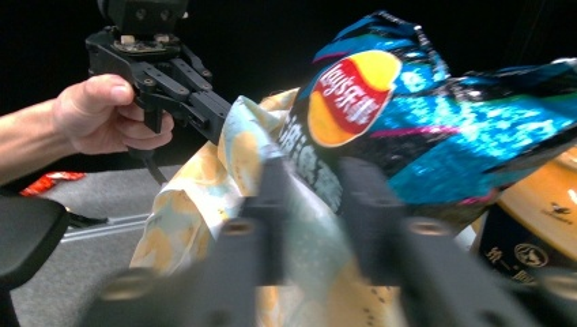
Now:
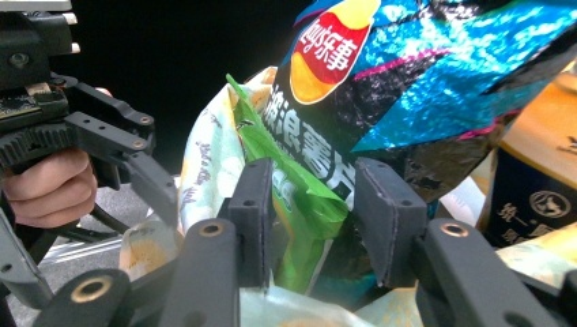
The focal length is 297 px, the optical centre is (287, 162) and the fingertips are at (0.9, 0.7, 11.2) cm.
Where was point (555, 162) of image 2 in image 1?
[539, 222]
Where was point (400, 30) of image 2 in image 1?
[418, 103]
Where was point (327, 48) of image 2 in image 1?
[348, 99]
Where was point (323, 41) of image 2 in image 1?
[344, 90]
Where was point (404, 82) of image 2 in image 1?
[418, 150]
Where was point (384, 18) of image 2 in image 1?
[404, 86]
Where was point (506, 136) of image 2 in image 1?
[502, 196]
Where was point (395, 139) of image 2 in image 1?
[405, 196]
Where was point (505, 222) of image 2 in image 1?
[491, 263]
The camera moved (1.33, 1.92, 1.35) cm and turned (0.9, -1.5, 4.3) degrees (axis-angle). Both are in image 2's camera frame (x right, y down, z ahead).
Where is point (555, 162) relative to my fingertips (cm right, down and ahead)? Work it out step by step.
In image 1: (539, 222)
Lens distortion: small
With the camera's turn undone = (539, 222) rotated by (-0.9, 1.5, -4.3) degrees = (558, 208)
Disparity in y = 208 - 162 = 46 px
Pixels from centre = 208 - 162 = 46 px
Depth = (focal length * move down - pixels from centre * move ahead) / disparity = (297 * 1.92 - 46 * 1.35) / 46 = (570.24 - 62.1) / 46 = 508.14 / 46 = 11.0 cm
Right of the camera = (x - centre x) * depth / focal length = (555 - 287) * 11.0 / 297 = 9.9 cm
Down from the camera = (y - centre y) * depth / focal length = (162 - 162) * 11.0 / 297 = 0.0 cm
From the fingertips = (right, down, depth) - fingertips = (9.9, 0.0, 11.0) - (0.9, 0.7, 11.2) = (9.0, -0.7, -0.2) cm
Is that point where the fingertips would close? no
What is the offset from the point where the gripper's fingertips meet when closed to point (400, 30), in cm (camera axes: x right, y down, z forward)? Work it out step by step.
In image 1: (418, 103)
Lens distortion: small
With the camera's turn undone = (418, 103) rotated by (-0.9, 1.5, -4.3) degrees = (422, 97)
Disparity in y = 97 - 30 = 67 px
Pixels from centre = 97 - 162 = -65 px
Depth = (focal length * move down - pixels from centre * move ahead) / disparity = (297 * 1.92 - (-65) * 1.35) / 67 = (570.24 - (-87.75)) / 67 = 657.99 / 67 = 9.8 cm
Right of the camera = (x - centre x) * depth / focal length = (400 - 287) * 9.8 / 297 = 3.7 cm
Down from the camera = (y - centre y) * depth / focal length = (30 - 162) * 9.8 / 297 = -4.4 cm
From the fingertips = (right, down, depth) - fingertips = (3.7, -4.4, 9.8) - (0.9, 0.7, 11.2) = (2.8, -5.1, -1.4) cm
Is that point where the fingertips would close? no
